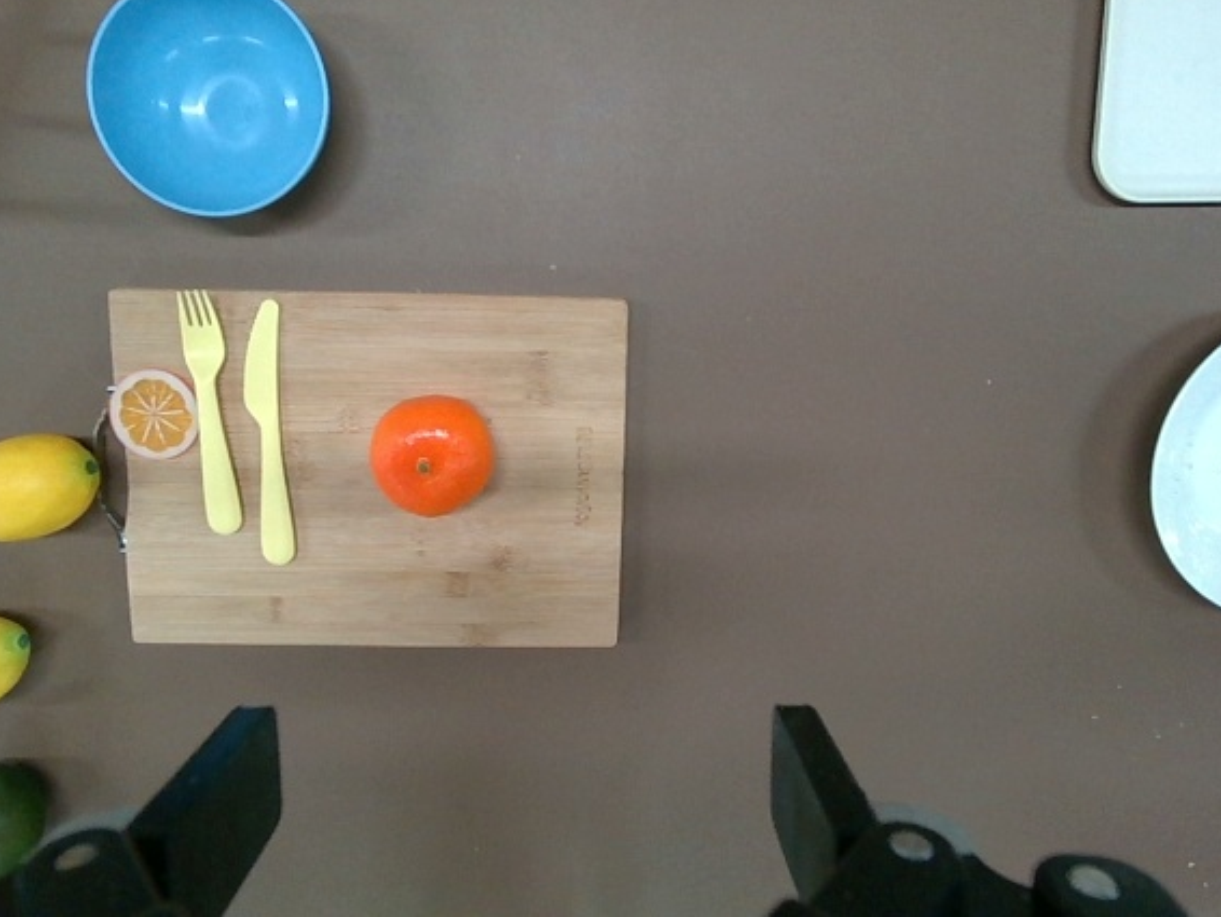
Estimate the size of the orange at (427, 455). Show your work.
Actual size ≈ 7.2 cm
Edge pixels: (379, 480), (487, 426)
Apparent size = √((487 − 379)² + (480 − 426)²) = 121 px
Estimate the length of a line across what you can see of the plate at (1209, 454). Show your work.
Actual size ≈ 16.9 cm
Edge pixels: (1206, 359), (1206, 598)
Apparent size = 598 − 359 = 239 px
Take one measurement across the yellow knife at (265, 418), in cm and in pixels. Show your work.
Actual size ≈ 16.8 cm
Edge pixels: (258, 307), (276, 564)
Apparent size = √((276 − 258)² + (564 − 307)²) = 258 px
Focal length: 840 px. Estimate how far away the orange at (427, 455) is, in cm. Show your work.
Distance from the camera = focal length × actual size ÷ apparent size = 840 × 7.2 ÷ 121 = 50.0 cm
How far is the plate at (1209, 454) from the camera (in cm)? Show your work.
Distance from the camera = focal length × actual size ÷ apparent size = 840 × 16.9 ÷ 239 = 59.4 cm
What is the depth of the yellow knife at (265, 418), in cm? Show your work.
Distance from the camera = focal length × actual size ÷ apparent size = 840 × 16.8 ÷ 258 = 54.7 cm
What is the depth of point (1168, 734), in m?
0.62
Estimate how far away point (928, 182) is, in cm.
54.9
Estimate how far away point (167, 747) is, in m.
0.59
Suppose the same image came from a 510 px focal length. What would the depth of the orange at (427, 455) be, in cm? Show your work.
Distance from the camera = focal length × actual size ÷ apparent size = 510 × 7.2 ÷ 121 = 30.3 cm
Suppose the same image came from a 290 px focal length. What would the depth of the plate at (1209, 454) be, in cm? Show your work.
Distance from the camera = focal length × actual size ÷ apparent size = 290 × 16.9 ÷ 239 = 20.5 cm
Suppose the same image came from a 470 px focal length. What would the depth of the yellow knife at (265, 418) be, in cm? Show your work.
Distance from the camera = focal length × actual size ÷ apparent size = 470 × 16.8 ÷ 258 = 30.6 cm
